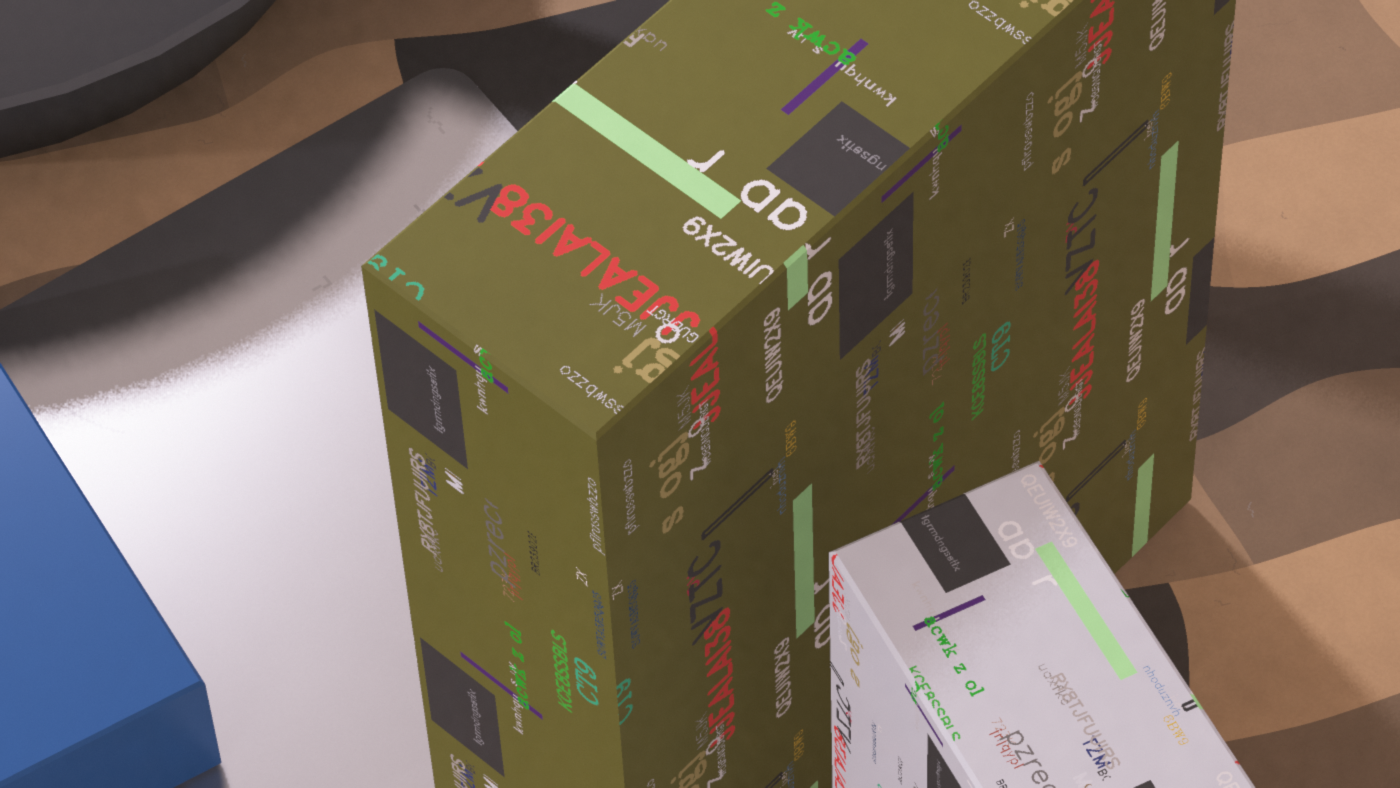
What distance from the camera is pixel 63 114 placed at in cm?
107.5

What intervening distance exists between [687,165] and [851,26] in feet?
0.132

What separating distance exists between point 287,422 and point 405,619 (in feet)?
0.185

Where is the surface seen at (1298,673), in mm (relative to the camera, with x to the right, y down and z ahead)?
(121, 57, 1015)

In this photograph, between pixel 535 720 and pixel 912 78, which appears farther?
pixel 535 720

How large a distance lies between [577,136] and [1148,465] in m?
0.209

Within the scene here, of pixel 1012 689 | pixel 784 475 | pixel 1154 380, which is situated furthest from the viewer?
pixel 1154 380

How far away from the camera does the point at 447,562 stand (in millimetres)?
885

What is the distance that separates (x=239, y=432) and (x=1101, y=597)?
11.43 inches

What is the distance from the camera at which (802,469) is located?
87.6 cm

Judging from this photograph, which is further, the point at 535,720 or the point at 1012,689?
the point at 535,720

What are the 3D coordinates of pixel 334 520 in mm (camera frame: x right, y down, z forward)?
(-76, 26, 1043)

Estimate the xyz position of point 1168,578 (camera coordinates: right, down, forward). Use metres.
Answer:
(0.096, 0.038, 1.030)

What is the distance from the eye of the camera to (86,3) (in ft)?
3.679

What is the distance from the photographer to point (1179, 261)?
95.9 centimetres

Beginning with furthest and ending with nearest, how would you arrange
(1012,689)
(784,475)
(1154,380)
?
1. (1154,380)
2. (784,475)
3. (1012,689)

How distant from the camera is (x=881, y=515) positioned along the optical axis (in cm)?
91.5

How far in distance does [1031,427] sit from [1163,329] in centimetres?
4.1

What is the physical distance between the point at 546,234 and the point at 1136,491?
0.720 feet

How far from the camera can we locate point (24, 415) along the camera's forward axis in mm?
1022

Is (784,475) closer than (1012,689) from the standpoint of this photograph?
No

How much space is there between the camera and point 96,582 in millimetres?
998

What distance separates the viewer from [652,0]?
1.122 meters
